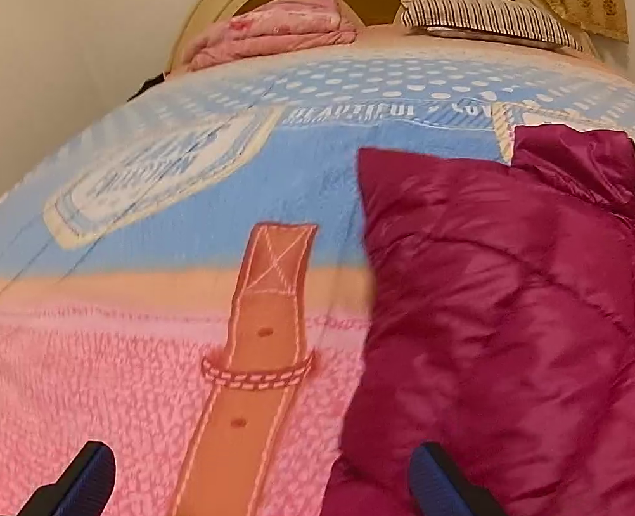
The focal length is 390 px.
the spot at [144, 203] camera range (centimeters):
35.8
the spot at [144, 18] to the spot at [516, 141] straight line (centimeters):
183.5
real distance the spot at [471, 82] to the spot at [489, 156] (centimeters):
32.1
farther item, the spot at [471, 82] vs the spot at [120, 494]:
spot at [471, 82]
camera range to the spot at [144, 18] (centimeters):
146.8
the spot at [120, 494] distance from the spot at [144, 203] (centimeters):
28.8
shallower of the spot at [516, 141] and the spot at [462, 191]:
spot at [462, 191]
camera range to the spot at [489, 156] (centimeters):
33.5
